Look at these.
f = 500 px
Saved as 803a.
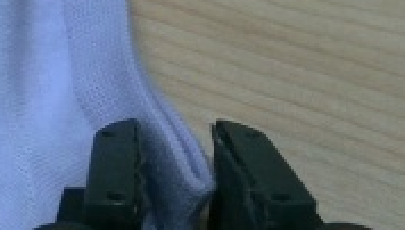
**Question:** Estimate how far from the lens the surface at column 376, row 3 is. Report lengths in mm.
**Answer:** Maybe 137mm.

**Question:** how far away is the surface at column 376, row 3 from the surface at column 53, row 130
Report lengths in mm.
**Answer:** Approximately 91mm.

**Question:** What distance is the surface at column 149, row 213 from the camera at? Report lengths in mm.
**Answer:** It's roughly 92mm from the lens.

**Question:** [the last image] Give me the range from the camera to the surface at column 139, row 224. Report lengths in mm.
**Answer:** Maybe 75mm.

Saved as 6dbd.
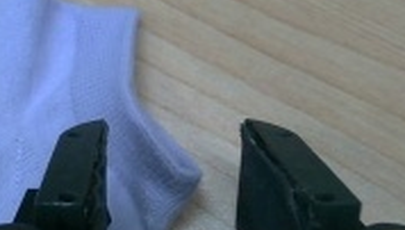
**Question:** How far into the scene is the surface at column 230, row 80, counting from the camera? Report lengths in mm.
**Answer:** Roughly 133mm.

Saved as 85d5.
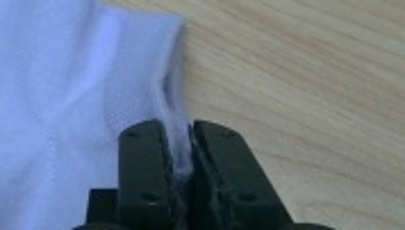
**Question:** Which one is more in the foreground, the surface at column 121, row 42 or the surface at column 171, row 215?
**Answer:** The surface at column 171, row 215 is nearer.

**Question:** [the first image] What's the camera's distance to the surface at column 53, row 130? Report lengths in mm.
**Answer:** I'd say 96mm.

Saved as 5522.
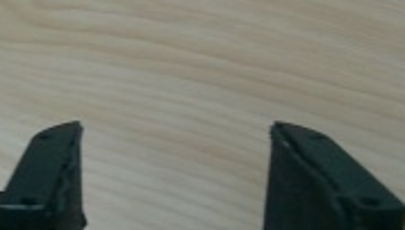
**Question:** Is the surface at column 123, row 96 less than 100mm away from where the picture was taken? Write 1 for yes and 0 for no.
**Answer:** 0

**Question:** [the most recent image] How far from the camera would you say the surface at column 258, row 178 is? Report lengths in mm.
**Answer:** The depth is 167mm.

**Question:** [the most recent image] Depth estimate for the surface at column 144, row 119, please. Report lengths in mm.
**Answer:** It's 181mm away.

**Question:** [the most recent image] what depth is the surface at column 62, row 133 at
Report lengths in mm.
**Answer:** Close to 94mm.

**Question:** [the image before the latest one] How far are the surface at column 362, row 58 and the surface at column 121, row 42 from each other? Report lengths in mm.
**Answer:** Somewhere around 69mm.

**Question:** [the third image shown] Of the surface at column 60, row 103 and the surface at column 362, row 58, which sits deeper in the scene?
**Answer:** The surface at column 362, row 58 is farther.

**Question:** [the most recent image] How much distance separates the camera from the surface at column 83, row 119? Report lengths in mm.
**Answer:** Estimated at 180mm.

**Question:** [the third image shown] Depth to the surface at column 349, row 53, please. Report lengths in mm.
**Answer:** Somewhere near 151mm.

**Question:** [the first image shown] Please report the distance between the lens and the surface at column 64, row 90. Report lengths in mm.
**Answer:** About 106mm.

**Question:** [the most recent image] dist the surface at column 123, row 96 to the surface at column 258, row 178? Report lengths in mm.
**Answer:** About 59mm apart.

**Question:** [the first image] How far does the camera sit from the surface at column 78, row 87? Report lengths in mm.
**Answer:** 103mm from the camera.

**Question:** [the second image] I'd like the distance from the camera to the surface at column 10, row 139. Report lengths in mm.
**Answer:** That's 120mm.

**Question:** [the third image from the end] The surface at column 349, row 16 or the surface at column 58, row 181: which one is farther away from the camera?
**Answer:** It would be the surface at column 349, row 16.

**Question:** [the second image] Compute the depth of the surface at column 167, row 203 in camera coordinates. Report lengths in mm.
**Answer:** Close to 115mm.

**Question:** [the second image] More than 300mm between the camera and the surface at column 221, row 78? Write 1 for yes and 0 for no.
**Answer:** 0

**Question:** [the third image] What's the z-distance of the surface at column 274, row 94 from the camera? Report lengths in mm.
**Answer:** Looks like 146mm.

